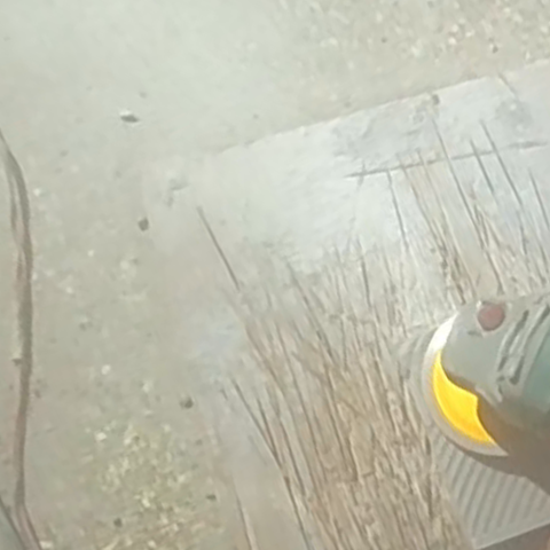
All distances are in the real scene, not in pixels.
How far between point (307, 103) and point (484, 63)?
14.2 centimetres

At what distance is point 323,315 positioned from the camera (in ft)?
2.01

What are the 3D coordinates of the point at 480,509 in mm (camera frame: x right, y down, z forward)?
(130, 148, 536)

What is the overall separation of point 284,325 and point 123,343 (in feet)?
0.40

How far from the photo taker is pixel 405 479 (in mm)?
568

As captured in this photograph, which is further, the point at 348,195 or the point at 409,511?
the point at 348,195

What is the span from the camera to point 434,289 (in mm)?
611

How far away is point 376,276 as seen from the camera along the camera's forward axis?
61.9cm

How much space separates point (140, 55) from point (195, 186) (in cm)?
14.0

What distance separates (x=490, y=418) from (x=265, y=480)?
0.506 ft

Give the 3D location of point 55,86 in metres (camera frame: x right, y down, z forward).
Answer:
(-0.167, -0.144, 0.731)

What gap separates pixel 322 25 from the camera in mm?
722

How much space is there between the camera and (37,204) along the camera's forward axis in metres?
0.70

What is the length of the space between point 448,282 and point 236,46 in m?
0.26

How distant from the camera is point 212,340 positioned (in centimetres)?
61.7

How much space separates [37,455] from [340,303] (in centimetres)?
23.6

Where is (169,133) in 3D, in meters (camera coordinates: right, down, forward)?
(-0.078, -0.106, 0.702)

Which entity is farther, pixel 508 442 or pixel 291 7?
pixel 291 7

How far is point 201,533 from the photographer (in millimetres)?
596

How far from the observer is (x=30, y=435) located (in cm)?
63.3

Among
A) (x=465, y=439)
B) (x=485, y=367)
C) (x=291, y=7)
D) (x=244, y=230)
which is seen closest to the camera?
(x=485, y=367)

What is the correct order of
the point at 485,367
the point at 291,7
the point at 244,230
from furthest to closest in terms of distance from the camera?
the point at 291,7, the point at 244,230, the point at 485,367

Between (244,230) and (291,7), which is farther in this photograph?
(291,7)
